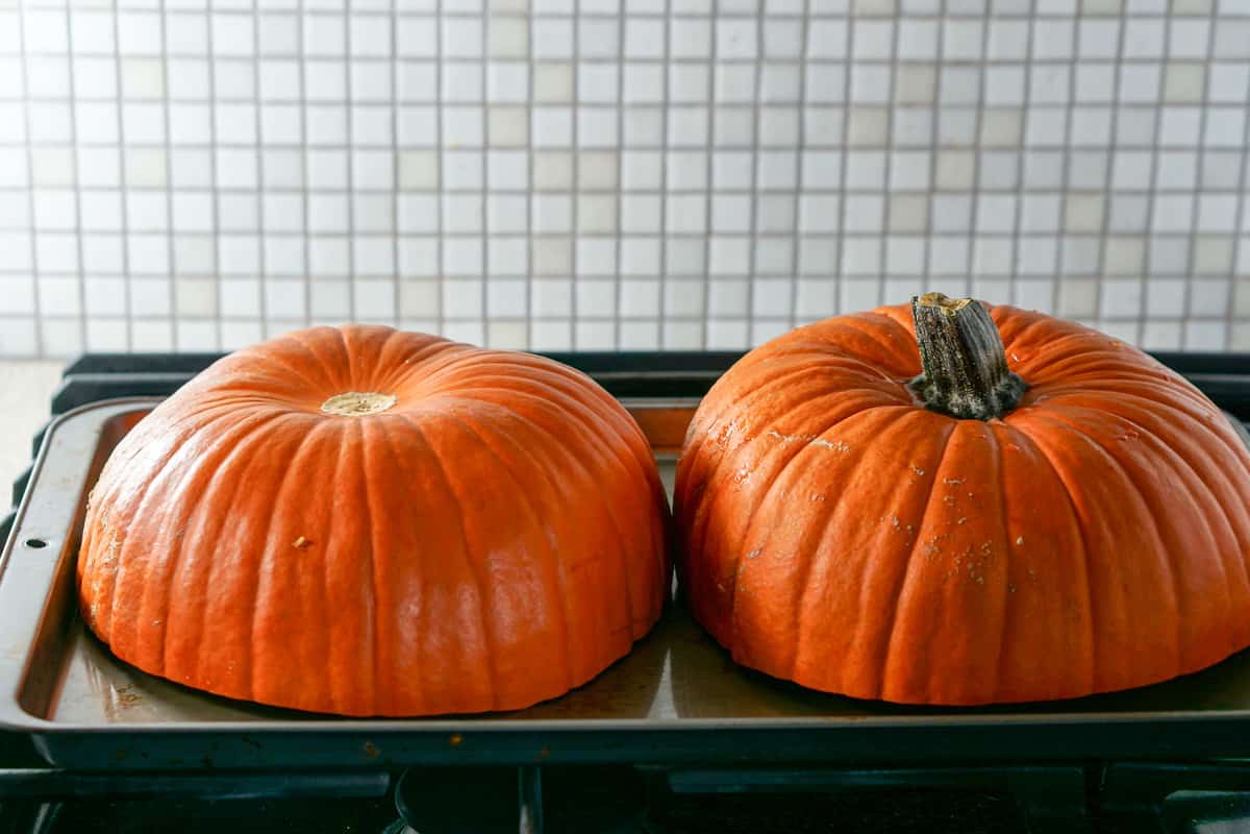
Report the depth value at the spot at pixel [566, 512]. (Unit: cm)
~84.0 cm
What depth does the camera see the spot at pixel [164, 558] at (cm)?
~83.0 cm
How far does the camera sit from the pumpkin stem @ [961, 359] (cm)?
~85.7 cm
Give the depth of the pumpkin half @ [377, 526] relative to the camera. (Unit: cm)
~80.8 cm
